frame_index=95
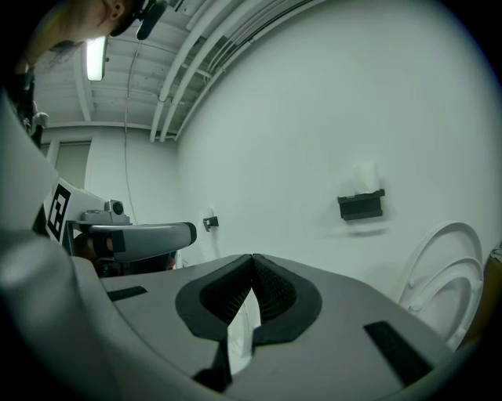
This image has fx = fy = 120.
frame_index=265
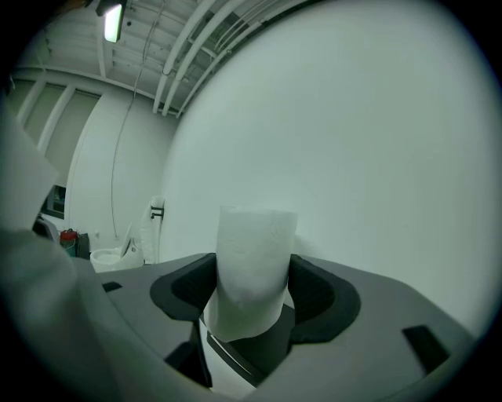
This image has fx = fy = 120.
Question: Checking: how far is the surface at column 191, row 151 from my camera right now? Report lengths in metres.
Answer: 0.554 m

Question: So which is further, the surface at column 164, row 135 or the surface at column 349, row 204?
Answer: The surface at column 164, row 135

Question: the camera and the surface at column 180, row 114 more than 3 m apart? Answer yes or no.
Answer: No

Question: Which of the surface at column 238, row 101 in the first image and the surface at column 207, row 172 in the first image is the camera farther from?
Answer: The surface at column 207, row 172 in the first image

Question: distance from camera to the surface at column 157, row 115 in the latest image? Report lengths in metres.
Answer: 1.529 m

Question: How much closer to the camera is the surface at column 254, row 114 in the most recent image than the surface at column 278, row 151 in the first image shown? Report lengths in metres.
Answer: 0.386 m

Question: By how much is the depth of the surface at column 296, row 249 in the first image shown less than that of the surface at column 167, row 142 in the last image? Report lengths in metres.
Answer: 1.113 m

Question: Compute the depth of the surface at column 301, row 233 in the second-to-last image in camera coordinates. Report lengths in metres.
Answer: 0.578 m

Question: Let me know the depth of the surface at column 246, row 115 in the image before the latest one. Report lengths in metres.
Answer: 0.769 m

